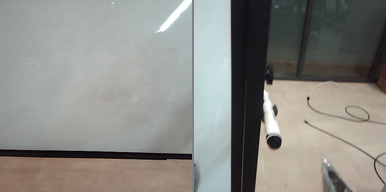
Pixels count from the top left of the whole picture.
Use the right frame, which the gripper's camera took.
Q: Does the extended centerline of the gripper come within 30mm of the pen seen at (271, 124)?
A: no
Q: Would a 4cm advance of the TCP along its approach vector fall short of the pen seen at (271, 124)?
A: yes
